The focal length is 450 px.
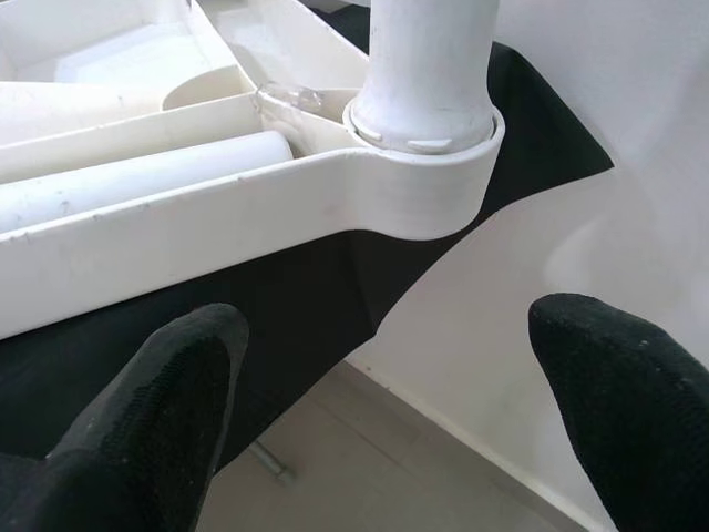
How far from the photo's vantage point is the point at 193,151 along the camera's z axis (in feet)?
0.570

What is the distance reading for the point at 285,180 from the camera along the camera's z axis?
172 mm

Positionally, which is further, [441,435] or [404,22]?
[441,435]

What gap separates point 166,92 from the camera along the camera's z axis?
0.701 feet

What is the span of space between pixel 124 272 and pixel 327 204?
0.082 m

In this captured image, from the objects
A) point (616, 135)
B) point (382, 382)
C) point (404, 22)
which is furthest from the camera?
point (382, 382)

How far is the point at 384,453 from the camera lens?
856 mm

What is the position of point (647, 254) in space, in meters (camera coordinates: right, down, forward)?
(0.239, -0.008, 0.376)

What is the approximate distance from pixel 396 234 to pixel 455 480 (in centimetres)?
77.0

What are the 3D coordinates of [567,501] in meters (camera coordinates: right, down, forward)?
(0.332, 0.378, 0.721)

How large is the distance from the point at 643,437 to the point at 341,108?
171 millimetres

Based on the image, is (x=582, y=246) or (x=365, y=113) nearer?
(x=365, y=113)

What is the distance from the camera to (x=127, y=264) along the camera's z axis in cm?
16.6

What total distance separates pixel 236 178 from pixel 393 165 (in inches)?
2.44

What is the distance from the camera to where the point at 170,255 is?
0.171 metres

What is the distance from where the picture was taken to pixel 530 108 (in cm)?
31.6

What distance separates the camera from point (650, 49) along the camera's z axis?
0.295 meters

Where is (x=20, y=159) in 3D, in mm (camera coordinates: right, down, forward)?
(-125, -39, 166)

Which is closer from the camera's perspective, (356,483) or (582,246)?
(582,246)

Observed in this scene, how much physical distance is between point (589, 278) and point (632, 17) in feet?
0.729

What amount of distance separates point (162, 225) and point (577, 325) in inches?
5.39

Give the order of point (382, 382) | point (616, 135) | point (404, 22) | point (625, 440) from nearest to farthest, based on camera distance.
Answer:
point (625, 440) → point (404, 22) → point (616, 135) → point (382, 382)

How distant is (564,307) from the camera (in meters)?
0.093
